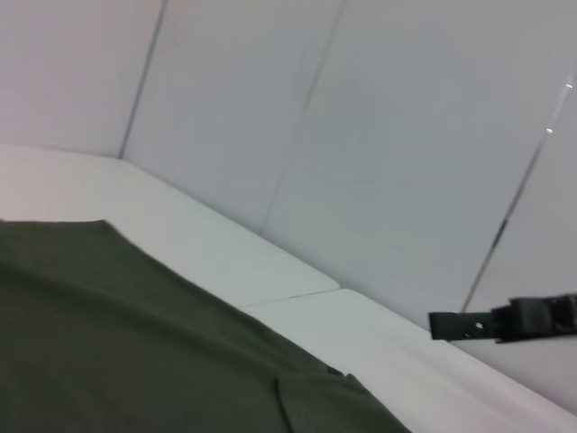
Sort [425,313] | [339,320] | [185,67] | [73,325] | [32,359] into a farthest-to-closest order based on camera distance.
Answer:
[185,67], [425,313], [339,320], [73,325], [32,359]

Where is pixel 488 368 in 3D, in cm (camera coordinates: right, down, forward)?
(29.6, 21.4, 79.8)

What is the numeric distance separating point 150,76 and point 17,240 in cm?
64.9

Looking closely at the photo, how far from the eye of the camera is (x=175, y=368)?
475 mm

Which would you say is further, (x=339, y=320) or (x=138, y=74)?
(x=138, y=74)

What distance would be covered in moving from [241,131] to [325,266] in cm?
30.9

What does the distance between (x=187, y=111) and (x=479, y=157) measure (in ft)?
1.89

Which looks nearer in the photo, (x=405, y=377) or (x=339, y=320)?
(x=405, y=377)

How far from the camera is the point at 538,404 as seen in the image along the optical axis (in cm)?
73.5

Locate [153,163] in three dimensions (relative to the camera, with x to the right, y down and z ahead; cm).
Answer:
(-27.1, -11.9, 116.0)

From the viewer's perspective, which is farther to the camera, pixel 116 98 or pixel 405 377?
pixel 116 98

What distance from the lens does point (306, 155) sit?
0.98 m

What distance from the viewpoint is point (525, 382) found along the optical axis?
0.79 m

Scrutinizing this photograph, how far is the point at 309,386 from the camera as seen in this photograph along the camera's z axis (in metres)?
0.52

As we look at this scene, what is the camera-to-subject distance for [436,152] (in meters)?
0.86

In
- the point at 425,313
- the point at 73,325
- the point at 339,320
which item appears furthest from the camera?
the point at 425,313

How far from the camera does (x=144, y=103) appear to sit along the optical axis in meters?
1.17

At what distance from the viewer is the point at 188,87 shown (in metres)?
1.11

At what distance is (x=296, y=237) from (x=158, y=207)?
24.8 centimetres

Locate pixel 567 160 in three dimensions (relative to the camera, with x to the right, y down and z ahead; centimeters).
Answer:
(39.5, -8.3, 76.9)

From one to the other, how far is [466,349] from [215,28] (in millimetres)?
740

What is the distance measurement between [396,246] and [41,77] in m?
0.68

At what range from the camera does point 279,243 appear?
39.66 inches
